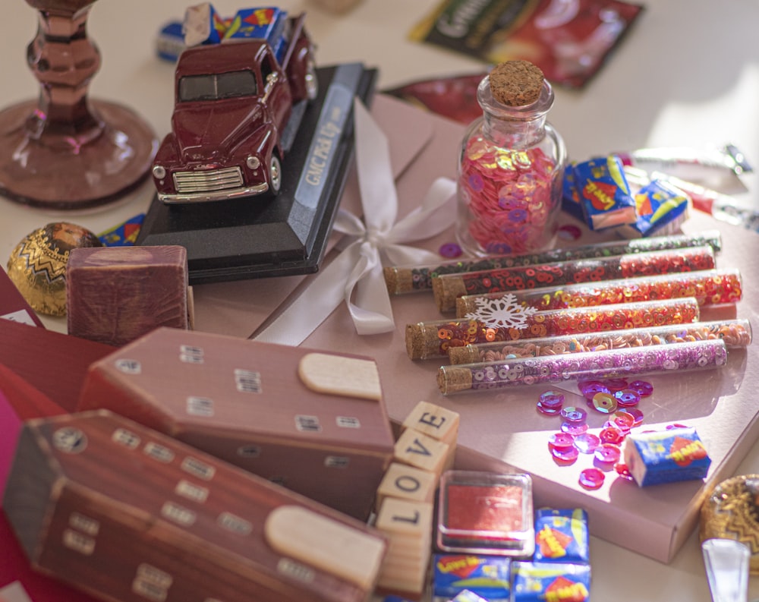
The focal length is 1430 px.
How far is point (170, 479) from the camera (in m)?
0.448
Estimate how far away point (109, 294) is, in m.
0.513
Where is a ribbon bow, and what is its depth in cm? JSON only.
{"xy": [367, 245], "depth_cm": 60.2}
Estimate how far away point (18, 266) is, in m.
0.573
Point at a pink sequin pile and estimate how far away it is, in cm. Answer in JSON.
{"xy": [608, 433], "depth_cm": 52.6}
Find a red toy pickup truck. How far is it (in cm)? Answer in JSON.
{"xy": [234, 118], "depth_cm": 58.1}
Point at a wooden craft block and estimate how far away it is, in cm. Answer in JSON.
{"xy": [250, 412], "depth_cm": 46.8}
